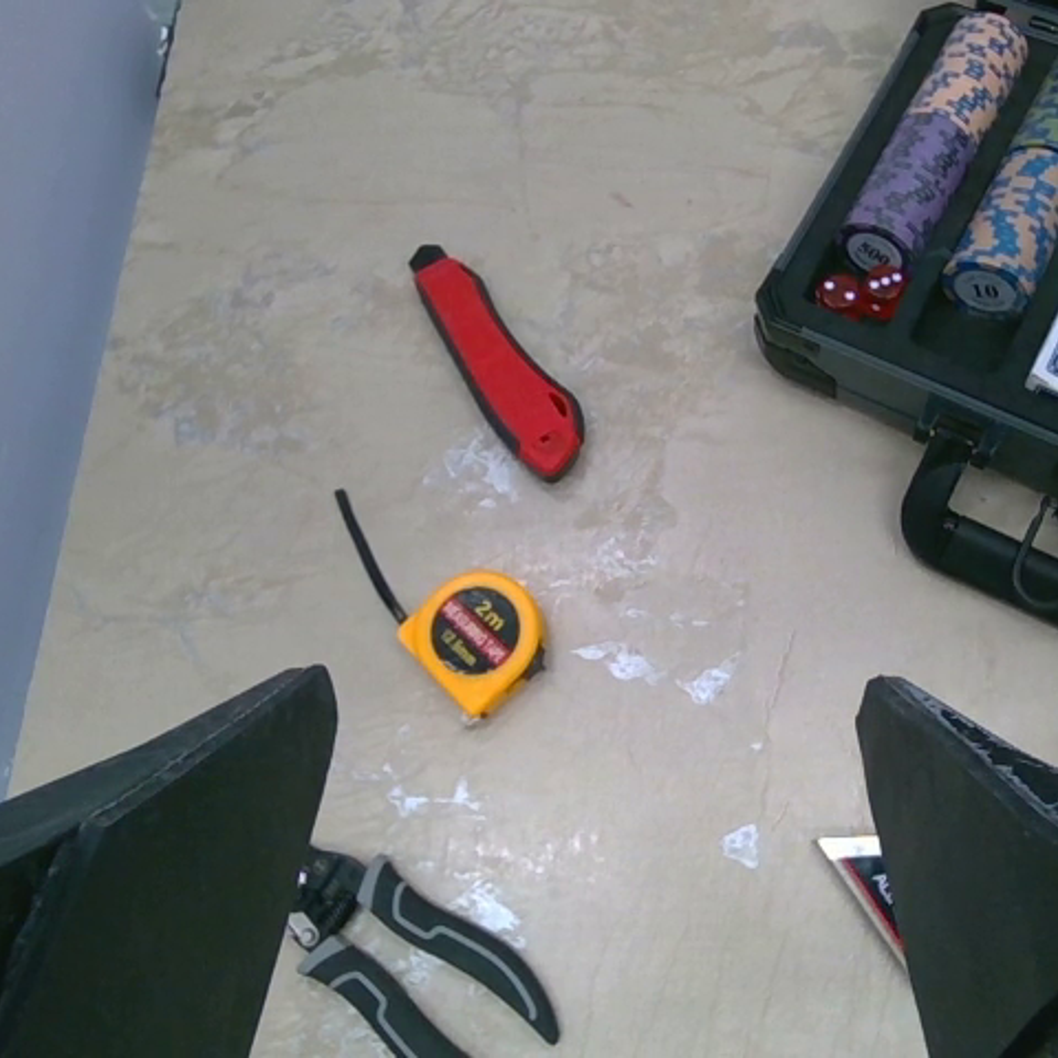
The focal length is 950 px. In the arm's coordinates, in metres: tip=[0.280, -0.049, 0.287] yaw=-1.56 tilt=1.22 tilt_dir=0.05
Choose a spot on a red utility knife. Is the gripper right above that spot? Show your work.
Red utility knife: at (530, 406)
Spot straight below the gripper: (686, 833)
Gap right in the picture: about -0.072 m
Gap up in the picture: about 0.193 m
Picture right, in the arm's axes = (cos(yaw), sin(yaw)) = (cos(-1.56), sin(-1.56)) = (0.011, -1.000)
Picture up, in the arm's axes = (-sin(yaw), cos(yaw)) = (1.000, 0.011)
Move = gap right * picture right + gap up * picture up = -0.072 * (0.011, -1.000) + 0.193 * (1.000, 0.011) = (0.192, 0.074) m
Target = tip + move = (0.280, -0.049) + (0.192, 0.074) = (0.472, 0.025) m
Distance to move = sqrt(0.192^2 + 0.074^2) = 0.206 m
Lined up (within 0.02 m)? 0.206 >= 0.02, so no
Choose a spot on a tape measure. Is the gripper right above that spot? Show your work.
Tape measure: at (470, 633)
Spot straight below the gripper: (686, 833)
Gap right in the picture: about -0.094 m
Gap up in the picture: about 0.083 m
Picture right, in the arm's axes = (cos(yaw), sin(yaw)) = (cos(-1.56), sin(-1.56)) = (0.011, -1.000)
Picture up, in the arm's axes = (-sin(yaw), cos(yaw)) = (1.000, 0.011)
Move = gap right * picture right + gap up * picture up = -0.094 * (0.011, -1.000) + 0.083 * (1.000, 0.011) = (0.082, 0.095) m
Target = tip + move = (0.280, -0.049) + (0.082, 0.095) = (0.362, 0.046) m
Distance to move = sqrt(0.082^2 + 0.095^2) = 0.125 m
Lined up (within 0.02 m)? 0.125 >= 0.02, so no
